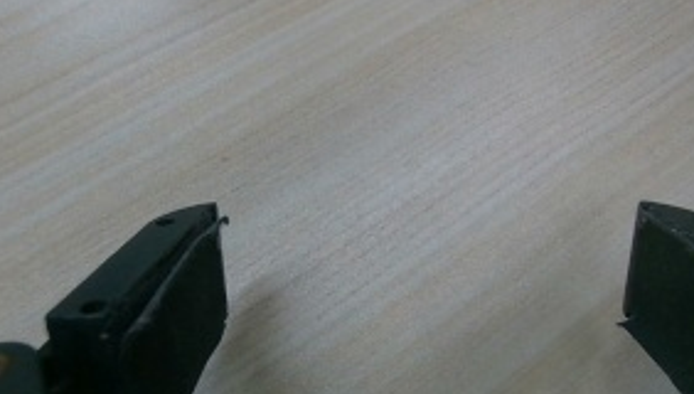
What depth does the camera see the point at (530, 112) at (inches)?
approx. 5.2 inches
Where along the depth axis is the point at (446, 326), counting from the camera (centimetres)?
approx. 11.0 centimetres
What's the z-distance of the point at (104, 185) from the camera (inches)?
approx. 5.0 inches
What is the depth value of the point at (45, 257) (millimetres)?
approx. 122 millimetres
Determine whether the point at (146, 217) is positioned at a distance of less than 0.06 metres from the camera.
no
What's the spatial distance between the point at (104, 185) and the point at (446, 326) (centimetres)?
approx. 8.4 centimetres
